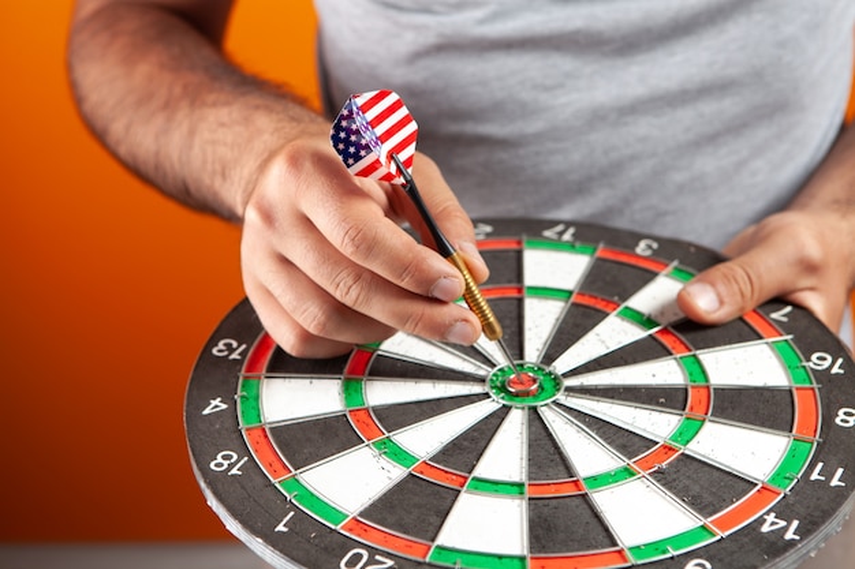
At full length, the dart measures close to 5.2 inches.
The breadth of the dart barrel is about 0.3 inches.
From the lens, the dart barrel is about 26.3 inches away.
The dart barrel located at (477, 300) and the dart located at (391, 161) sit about 2.8 inches from each other.
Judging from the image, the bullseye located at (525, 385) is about 1.3 inches long.
